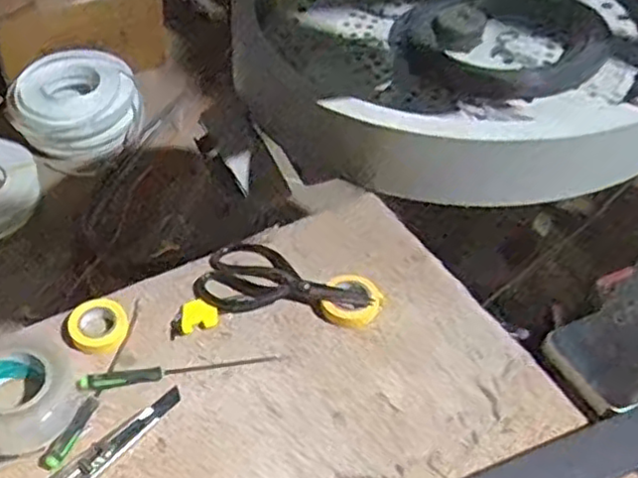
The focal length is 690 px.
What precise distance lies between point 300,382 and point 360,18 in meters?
0.708

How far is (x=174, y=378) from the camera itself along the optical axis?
713mm

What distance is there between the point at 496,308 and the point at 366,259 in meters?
0.940

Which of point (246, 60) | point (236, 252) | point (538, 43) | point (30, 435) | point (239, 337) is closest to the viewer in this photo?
point (30, 435)

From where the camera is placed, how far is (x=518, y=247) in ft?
5.255

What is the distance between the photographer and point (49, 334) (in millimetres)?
716

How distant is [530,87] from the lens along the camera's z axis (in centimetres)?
114.2

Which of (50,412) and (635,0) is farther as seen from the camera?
(635,0)

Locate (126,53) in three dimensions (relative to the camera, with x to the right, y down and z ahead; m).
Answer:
(-0.740, -0.705, 2.649)

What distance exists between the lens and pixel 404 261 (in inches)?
33.90

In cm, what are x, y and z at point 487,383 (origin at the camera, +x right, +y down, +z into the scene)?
(16.8, 15.3, 75.3)

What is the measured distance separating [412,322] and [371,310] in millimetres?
46

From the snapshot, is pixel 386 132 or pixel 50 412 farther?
pixel 386 132

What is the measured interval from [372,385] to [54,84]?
5.960ft

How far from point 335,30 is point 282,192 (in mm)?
297

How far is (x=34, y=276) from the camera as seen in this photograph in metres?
2.092

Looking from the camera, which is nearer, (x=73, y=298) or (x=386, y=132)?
(x=386, y=132)

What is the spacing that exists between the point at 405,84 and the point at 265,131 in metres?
0.218

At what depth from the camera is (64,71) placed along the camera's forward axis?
2220mm

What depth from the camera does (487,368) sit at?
30.14 inches

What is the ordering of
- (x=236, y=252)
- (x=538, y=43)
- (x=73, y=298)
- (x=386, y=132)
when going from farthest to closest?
(x=73, y=298)
(x=538, y=43)
(x=386, y=132)
(x=236, y=252)

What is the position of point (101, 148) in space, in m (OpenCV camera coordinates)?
(-0.747, -0.314, 2.330)

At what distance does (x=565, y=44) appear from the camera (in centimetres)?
122.5
